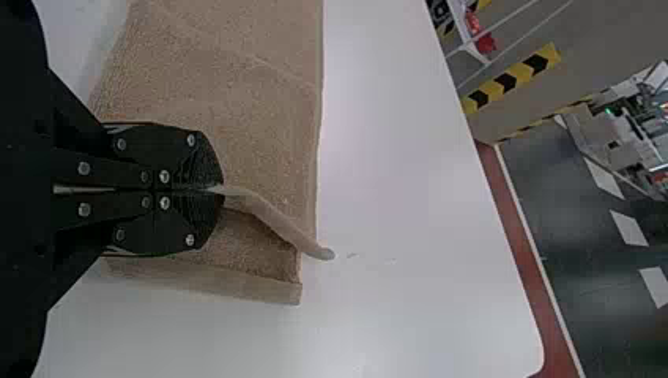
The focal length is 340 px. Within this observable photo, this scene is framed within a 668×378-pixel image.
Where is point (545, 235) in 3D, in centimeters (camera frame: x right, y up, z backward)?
(186.6, -43.2, -306.7)

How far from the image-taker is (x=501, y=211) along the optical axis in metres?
2.619

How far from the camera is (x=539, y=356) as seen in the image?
0.440 meters

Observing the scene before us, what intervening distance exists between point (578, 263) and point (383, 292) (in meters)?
3.919

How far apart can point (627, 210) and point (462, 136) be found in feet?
26.522

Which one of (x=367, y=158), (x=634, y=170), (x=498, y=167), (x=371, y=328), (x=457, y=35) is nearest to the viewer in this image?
(x=371, y=328)

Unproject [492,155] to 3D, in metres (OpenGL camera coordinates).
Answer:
(1.323, 0.281, -2.945)

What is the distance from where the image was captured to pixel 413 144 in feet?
1.503

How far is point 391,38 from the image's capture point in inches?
21.60

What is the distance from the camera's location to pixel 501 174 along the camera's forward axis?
2.930m

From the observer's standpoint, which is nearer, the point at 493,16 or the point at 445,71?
the point at 445,71

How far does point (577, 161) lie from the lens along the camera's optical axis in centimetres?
531.5

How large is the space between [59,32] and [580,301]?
3.770 m

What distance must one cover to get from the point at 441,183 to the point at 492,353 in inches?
8.32

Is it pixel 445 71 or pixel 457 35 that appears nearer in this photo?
pixel 445 71

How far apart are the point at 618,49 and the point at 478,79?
76.5 centimetres

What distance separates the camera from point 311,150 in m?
0.335

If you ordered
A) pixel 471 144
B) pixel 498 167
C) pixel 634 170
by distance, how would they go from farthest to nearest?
pixel 634 170
pixel 498 167
pixel 471 144

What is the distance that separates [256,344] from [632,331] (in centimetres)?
492.2

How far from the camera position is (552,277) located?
2757mm

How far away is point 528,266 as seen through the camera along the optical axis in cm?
254.5

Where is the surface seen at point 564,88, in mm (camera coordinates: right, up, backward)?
(1521, 665, -2286)

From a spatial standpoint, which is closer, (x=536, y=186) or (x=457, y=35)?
(x=457, y=35)
